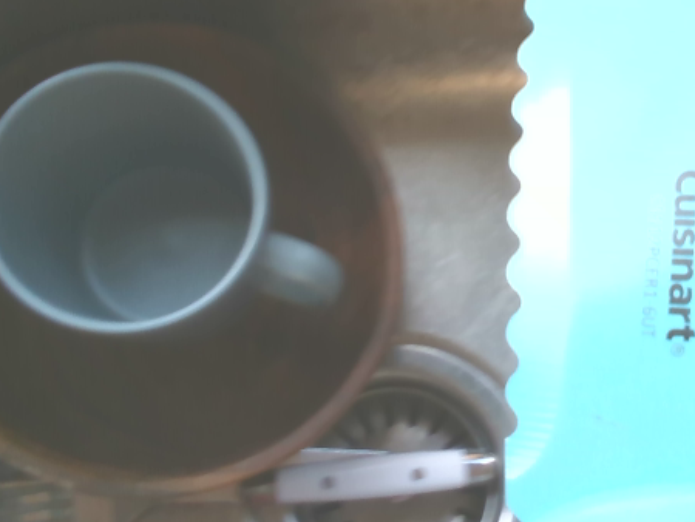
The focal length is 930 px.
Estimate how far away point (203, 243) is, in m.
0.356
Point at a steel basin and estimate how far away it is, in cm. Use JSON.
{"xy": [440, 184], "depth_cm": 40.1}
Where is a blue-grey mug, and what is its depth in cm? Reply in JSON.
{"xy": [124, 199], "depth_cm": 35.8}
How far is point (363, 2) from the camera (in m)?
0.369
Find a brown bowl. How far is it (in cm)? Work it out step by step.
Pixel: (179, 417)
Opposite edges: (173, 25), (173, 493)
Span in the image = 493 - 25 = 468 px
Real span ~ 16.7 cm
Depth = focal length * real span / span in the image = 930 * 16.7 / 468 = 33.2 cm
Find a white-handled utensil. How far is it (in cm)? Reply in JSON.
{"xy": [385, 476], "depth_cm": 36.2}
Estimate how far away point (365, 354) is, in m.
0.327
